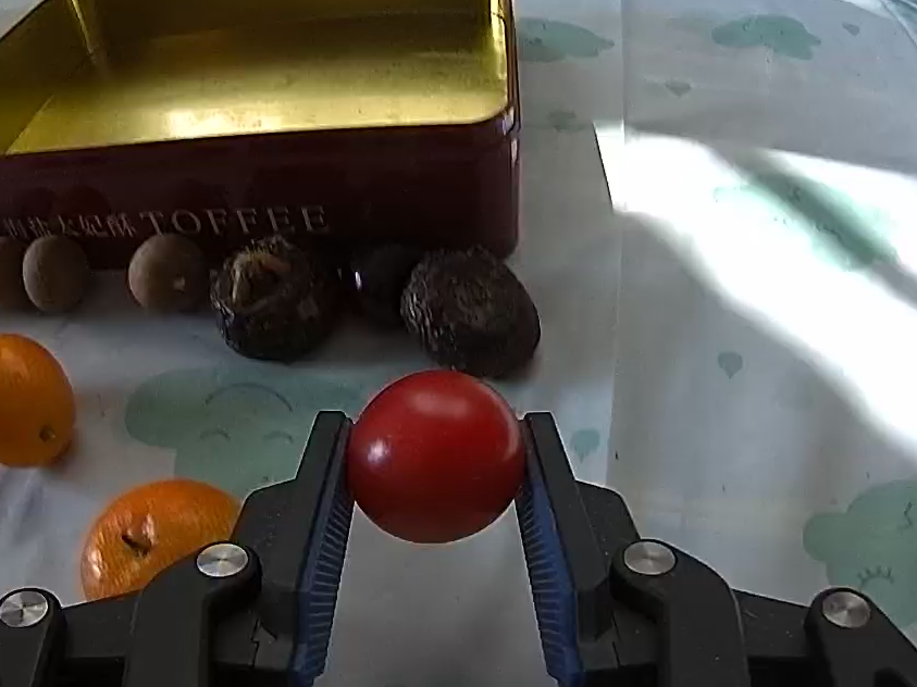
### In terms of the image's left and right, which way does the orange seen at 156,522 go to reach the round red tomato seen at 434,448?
Right.

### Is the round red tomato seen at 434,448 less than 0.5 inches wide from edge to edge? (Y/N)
N.

